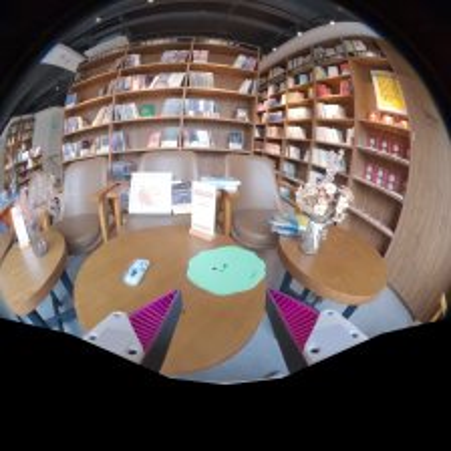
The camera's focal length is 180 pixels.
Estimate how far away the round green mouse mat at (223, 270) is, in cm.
56.8
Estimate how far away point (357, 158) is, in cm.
154.9
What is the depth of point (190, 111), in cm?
169.3
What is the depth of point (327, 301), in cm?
103.4
